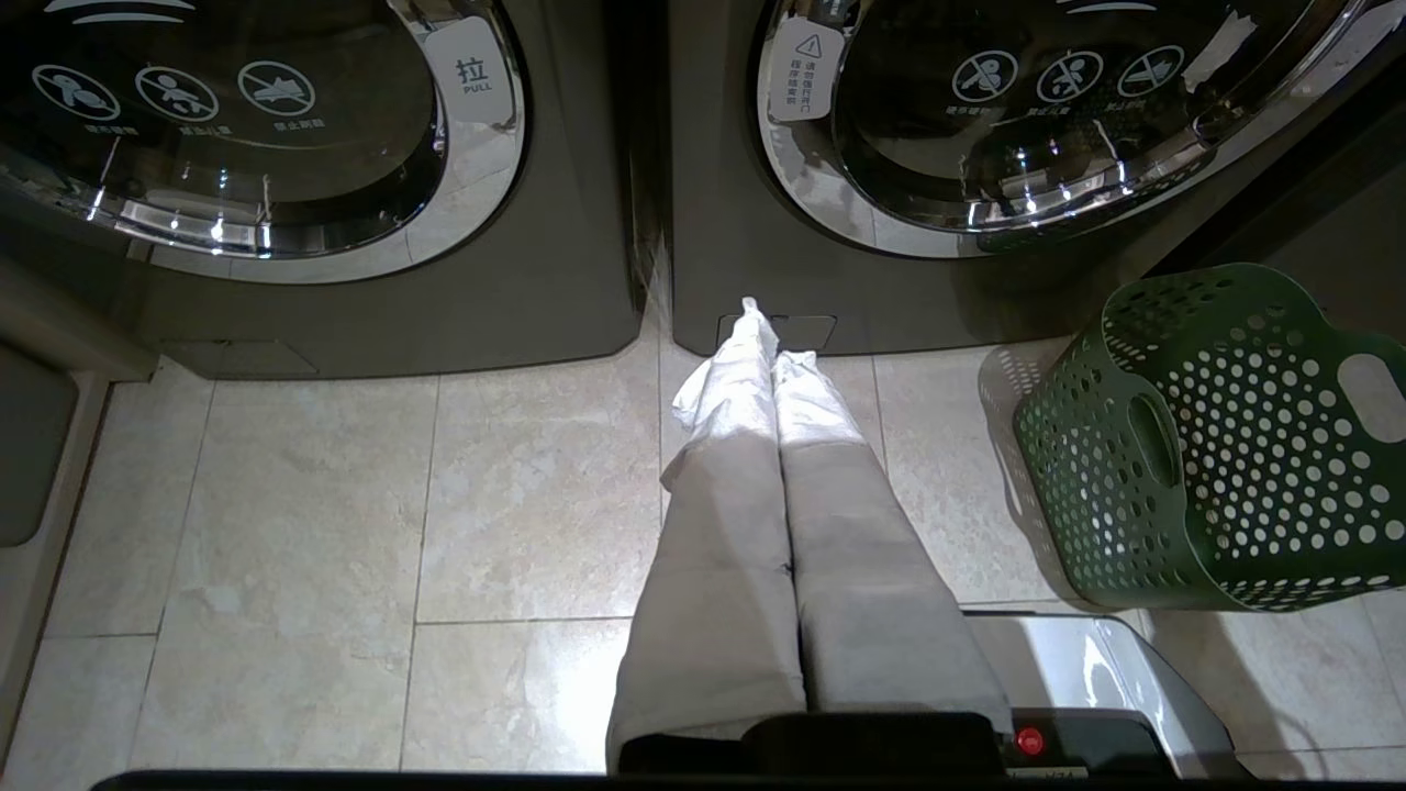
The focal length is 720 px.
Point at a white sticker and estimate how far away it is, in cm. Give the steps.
Location: (807, 45)
Edge pixels: (771, 66), (833, 78)
Span in the image = sqrt((833 - 771)^2 + (78 - 66)^2) = 63 px
Actual span ≈ 5.4 cm
Depth = focal length * actual span / span in the image = 720 * 5.4 / 63 = 61.7 cm
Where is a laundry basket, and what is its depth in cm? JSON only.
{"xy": [1213, 424], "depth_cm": 99.5}
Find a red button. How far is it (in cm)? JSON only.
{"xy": [1027, 739], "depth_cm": 71.2}
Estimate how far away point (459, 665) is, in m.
0.970
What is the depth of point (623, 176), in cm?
78.1
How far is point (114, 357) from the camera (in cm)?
100.9
